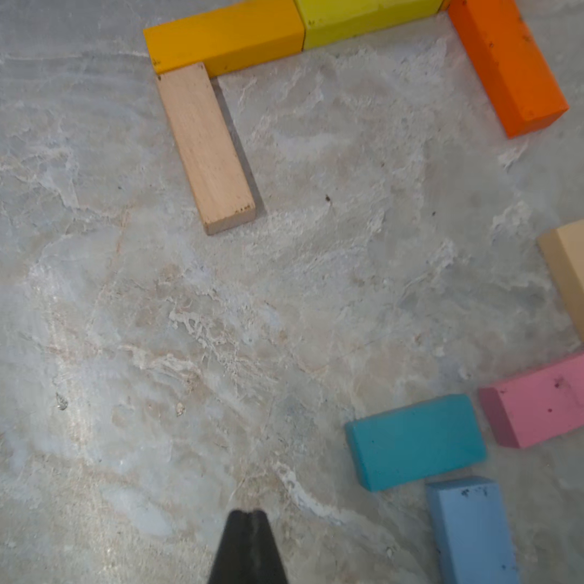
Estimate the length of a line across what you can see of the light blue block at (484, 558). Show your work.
Real span ≈ 3.4 cm
Edge pixels: (441, 569), (513, 552)
Span in pixels = √((513 − 441)² + (569 − 552)²) = 74 px
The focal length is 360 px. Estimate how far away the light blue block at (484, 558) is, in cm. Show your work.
Distance from the camera = focal length × real span / span in pixels = 360 × 3.4 / 74 = 16.5 cm
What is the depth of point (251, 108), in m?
0.22
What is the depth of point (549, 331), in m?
0.20
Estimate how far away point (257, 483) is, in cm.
18.4
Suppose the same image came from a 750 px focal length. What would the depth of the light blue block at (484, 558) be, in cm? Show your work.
Distance from the camera = focal length × real span / span in pixels = 750 × 3.4 / 74 = 34.5 cm
